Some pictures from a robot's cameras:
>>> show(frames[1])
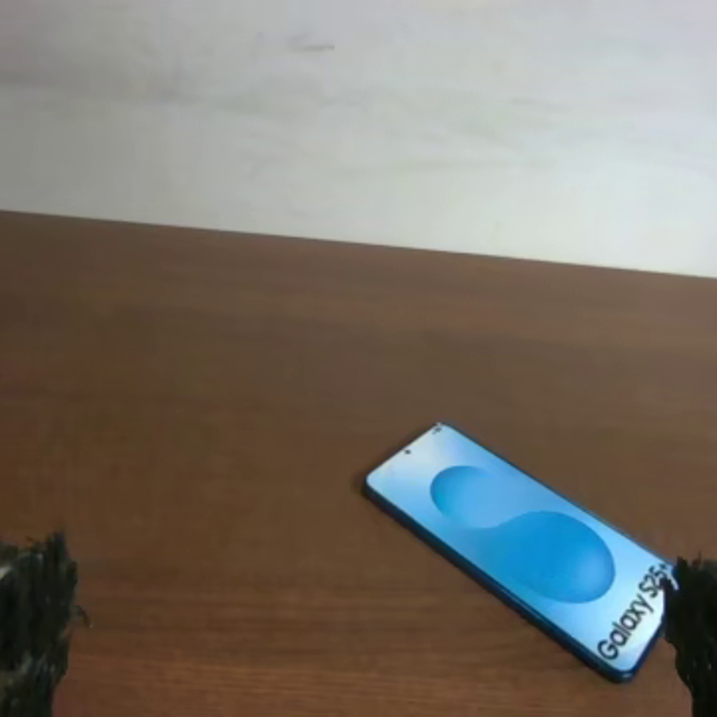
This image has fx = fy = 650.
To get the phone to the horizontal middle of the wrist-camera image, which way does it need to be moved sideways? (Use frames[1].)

left

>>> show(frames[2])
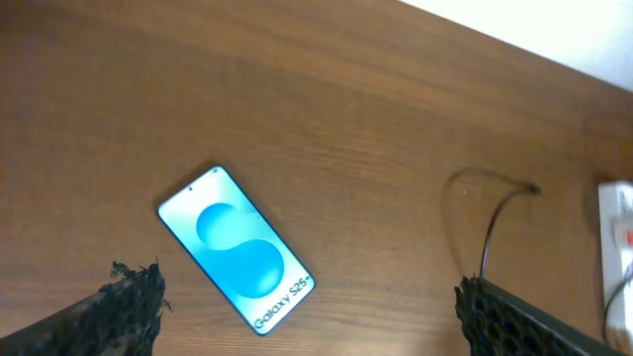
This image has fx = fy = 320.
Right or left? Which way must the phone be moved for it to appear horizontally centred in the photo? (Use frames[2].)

right

